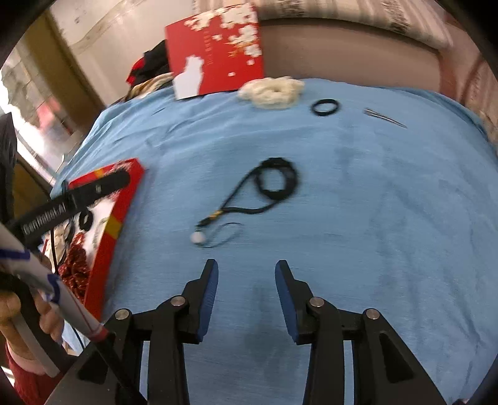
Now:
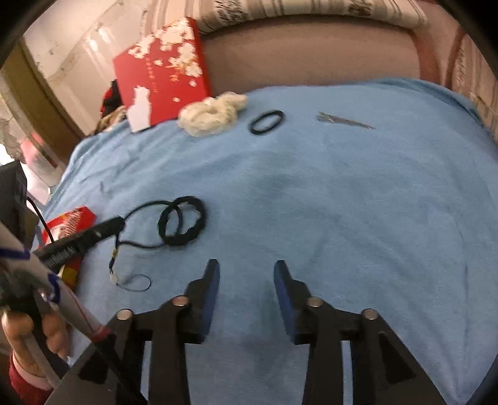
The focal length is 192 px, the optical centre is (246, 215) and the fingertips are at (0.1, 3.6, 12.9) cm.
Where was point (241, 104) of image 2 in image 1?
[302, 88]
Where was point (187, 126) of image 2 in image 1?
[252, 98]
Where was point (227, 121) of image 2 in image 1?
[290, 100]
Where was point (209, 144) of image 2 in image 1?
[275, 116]
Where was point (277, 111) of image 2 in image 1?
[332, 99]
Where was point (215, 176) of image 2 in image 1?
[293, 141]
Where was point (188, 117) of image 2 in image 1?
[253, 90]
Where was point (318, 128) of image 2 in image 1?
[366, 119]
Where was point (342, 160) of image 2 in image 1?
[389, 147]
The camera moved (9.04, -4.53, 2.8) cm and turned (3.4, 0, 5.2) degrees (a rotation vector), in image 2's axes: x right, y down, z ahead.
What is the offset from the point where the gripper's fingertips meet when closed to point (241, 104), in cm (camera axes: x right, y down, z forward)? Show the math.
Same point in image 1: (302, 88)
Lens distortion: too large to triangulate
Estimated depth ≈ 28.1 cm
Right of the camera ≈ -0.8 cm
Down from the camera ≈ -18.4 cm
From the fingertips = (right, down, depth) - fingertips = (-0.8, -18.4, 28.1) - (0.1, 3.6, 12.9) = (-0.9, -22.0, 15.2) cm
Between the fingers? no
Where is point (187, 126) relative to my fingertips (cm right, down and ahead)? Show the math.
Same point in image 1: (252, 98)
Lens distortion: too large to triangulate
Estimated depth ≈ 28.0 cm
Right of the camera ≈ -9.5 cm
Down from the camera ≈ -14.6 cm
From the fingertips = (right, down, depth) - fingertips = (-9.5, -14.6, 28.0) - (0.1, 3.6, 12.9) = (-9.6, -18.2, 15.1) cm
Between the fingers? no
